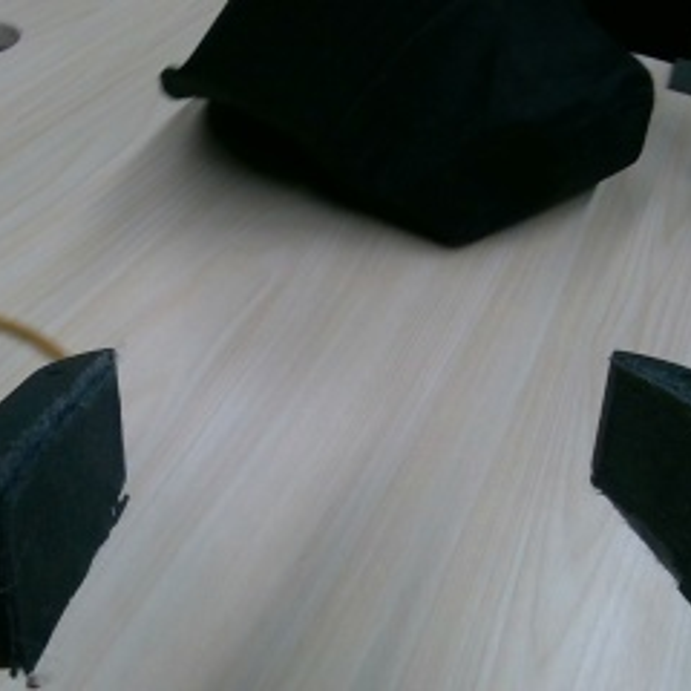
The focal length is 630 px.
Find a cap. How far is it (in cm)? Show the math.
Pixel: (427, 99)
Endpoints: (254, 122), (646, 122)
Span in the image = 646 - 254 = 392 px
Physical span ≈ 19.2 cm
Depth = focal length * physical span / span in the image = 630 * 19.2 / 392 = 30.9 cm
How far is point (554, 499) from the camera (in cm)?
23.2
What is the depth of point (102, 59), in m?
0.409
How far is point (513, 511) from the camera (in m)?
0.229
